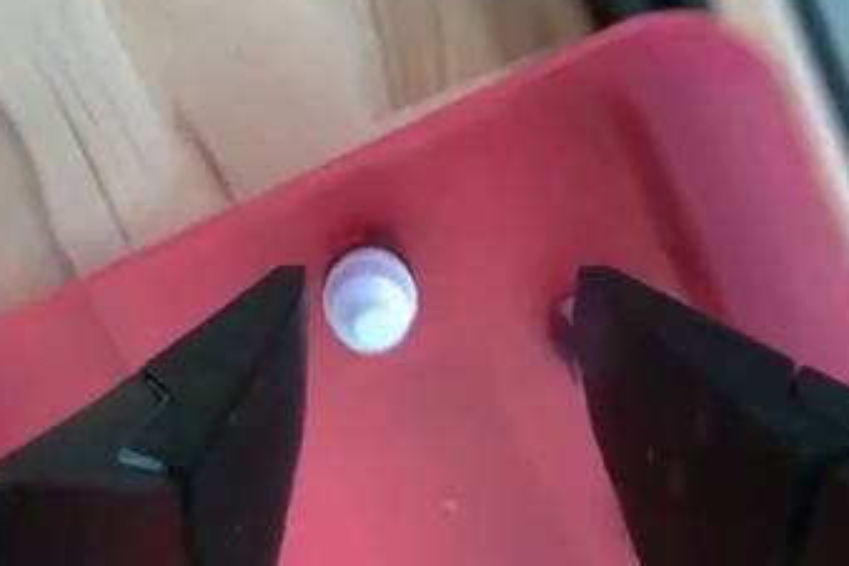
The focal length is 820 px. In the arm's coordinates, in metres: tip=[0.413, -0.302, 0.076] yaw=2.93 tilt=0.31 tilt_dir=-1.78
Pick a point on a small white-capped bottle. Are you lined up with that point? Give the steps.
Small white-capped bottle: pixel (366, 299)
Where the gripper would land: (428, 234)
Offset right in the picture ≈ -0.013 m
Offset up in the picture ≈ -0.005 m
Picture right, in the arm's axes = (cos(yaw), sin(yaw)) = (cos(2.93), sin(2.93)) = (-0.978, 0.210)
Picture up, in the arm's axes = (-sin(yaw), cos(yaw)) = (-0.210, -0.978)
Move = offset right × picture right + offset up × picture up = -0.013 × (-0.978, 0.210) + (-0.005) × (-0.210, -0.978) = (0.014, 0.002) m
Target = tip + move = (0.413, -0.302) + (0.014, 0.002) = (0.427, -0.300) m
Distance to move = √(0.014² + 0.002²) = 0.014 m
Lined up (within 0.02 m)? 0.014 < 0.02, so yes
